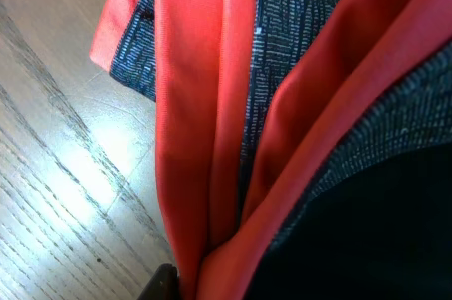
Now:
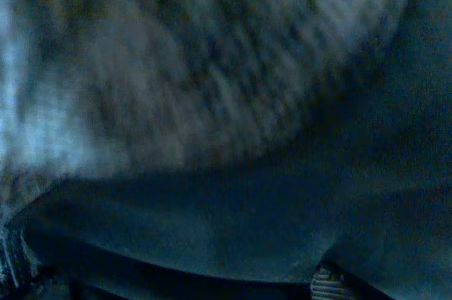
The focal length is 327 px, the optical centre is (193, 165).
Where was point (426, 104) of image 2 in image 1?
out of view
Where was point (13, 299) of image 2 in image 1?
on the gripper
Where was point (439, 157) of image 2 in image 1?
out of view
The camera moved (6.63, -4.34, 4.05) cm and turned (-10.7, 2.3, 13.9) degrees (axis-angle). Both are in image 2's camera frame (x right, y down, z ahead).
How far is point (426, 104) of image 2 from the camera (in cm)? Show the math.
Same point in image 1: out of view, so can't triangulate
Estimated depth ≈ 9.1 cm
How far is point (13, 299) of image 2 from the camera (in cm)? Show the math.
Same point in image 1: it moves with the camera, so can't triangulate
Estimated depth ≈ 6.9 cm
